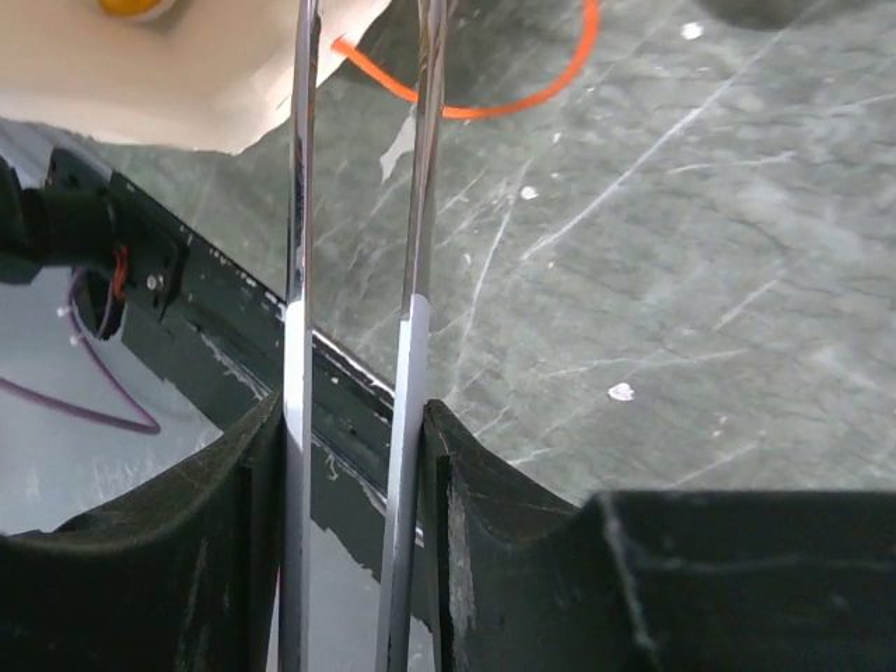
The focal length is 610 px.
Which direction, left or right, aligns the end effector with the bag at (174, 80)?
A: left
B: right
A: left
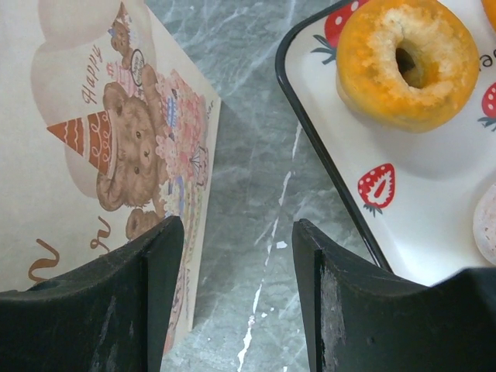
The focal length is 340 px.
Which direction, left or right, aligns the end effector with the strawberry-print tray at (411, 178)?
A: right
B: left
A: right
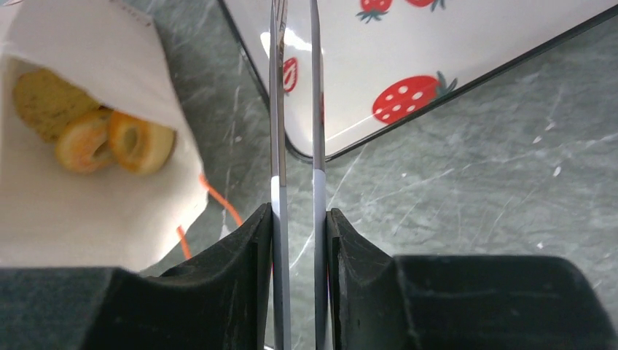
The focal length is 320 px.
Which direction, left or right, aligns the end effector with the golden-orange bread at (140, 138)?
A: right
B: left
B: left
